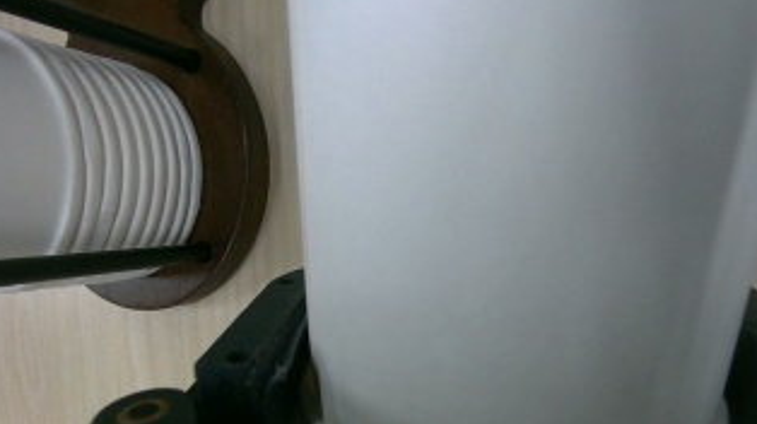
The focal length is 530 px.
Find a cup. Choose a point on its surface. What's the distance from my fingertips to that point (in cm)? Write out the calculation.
Where the fingertips would meet: at (502, 295), depth: about 11.4 cm
Cup: at (514, 213), depth: about 4.6 cm
Ahead = object depth - fingertip depth = 4.6 - 11.4 = -6.8 cm
Right of the fingertips: about -0.5 cm
Down from the fingertips: about -1.2 cm
Total distance = sqrt(ahead^2 + right^2 + down^2) = sqrt((-6.8)^2 + (-0.5)^2 + (-1.2)^2) = 6.9 cm
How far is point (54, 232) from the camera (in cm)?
13.8
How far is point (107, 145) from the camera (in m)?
0.145
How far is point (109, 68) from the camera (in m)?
0.159
